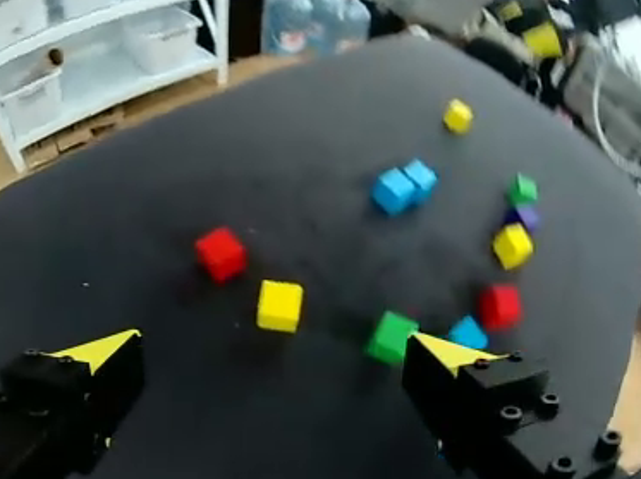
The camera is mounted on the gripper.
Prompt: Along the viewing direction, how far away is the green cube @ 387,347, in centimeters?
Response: 25.1 cm

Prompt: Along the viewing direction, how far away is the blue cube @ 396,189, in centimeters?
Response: 35.9 cm

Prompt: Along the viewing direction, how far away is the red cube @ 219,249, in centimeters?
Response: 29.9 cm

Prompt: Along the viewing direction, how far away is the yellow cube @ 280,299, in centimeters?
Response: 27.4 cm

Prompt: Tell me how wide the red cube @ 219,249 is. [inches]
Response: 1.4 in

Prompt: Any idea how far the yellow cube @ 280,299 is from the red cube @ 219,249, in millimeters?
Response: 67 mm

